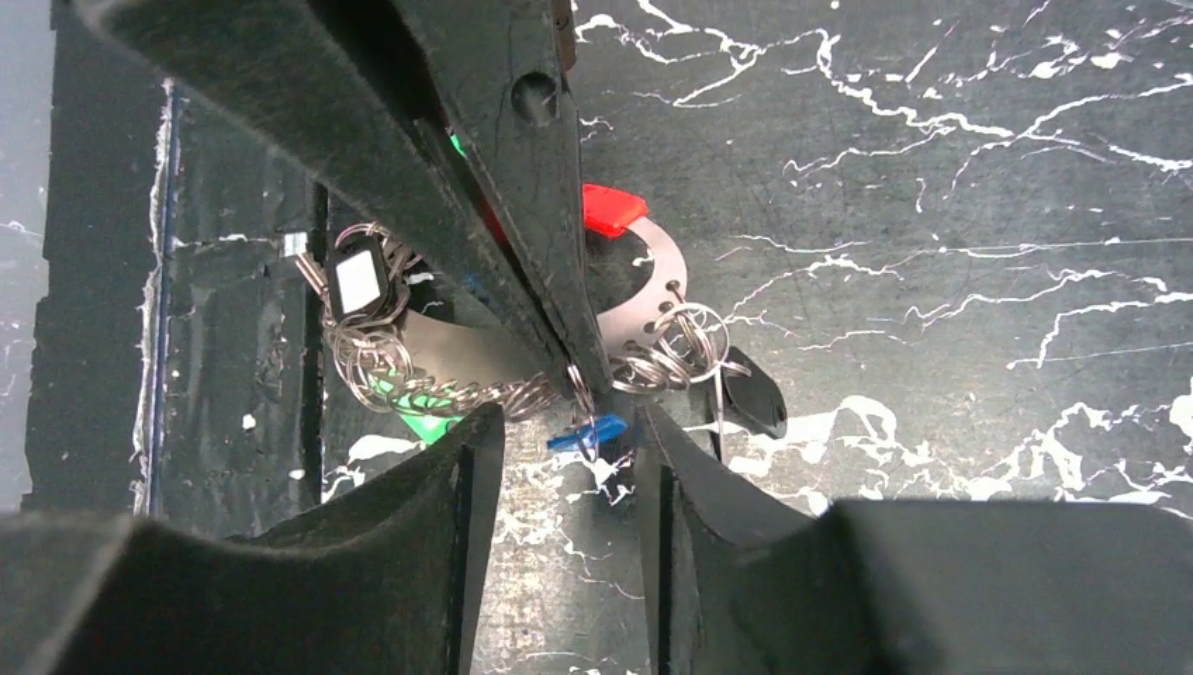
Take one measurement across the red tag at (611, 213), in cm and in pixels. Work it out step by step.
True size: about 1.8 cm
Endpoints: (606, 235), (617, 189)
Size in the image = sqrt((617 - 606)^2 + (235 - 189)^2) = 47 px
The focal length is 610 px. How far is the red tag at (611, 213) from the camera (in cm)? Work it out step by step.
Depth = focal length * true size / size in the image = 610 * 1.8 / 47 = 23.4 cm
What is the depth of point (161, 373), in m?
0.248
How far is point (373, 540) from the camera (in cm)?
6.5
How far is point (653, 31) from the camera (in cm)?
24.4
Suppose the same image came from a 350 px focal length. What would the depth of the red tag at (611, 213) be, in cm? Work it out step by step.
Depth = focal length * true size / size in the image = 350 * 1.8 / 47 = 13.4 cm
